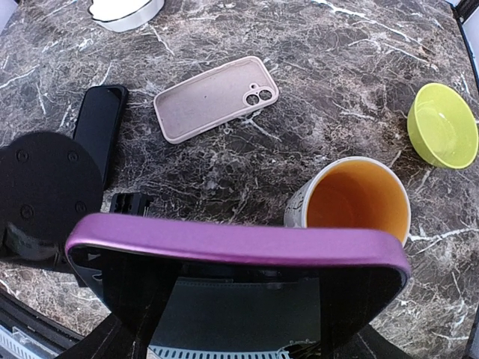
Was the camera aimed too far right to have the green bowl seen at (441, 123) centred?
no
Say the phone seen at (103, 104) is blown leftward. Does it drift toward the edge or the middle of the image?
the edge
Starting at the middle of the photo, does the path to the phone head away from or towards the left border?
towards
